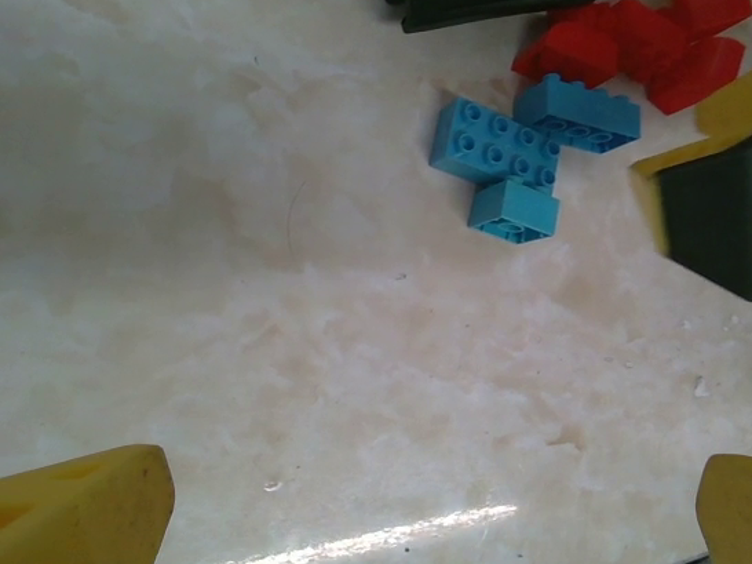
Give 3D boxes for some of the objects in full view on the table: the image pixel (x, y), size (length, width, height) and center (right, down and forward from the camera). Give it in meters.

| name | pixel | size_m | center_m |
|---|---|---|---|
| blue toy brick | [511, 211] | [0.035, 0.020, 0.032] | [0.066, -0.033, 0.266] |
| blue toy brick | [475, 144] | [0.065, 0.034, 0.024] | [0.059, -0.064, 0.271] |
| red toy brick | [573, 51] | [0.047, 0.024, 0.031] | [0.103, -0.120, 0.287] |

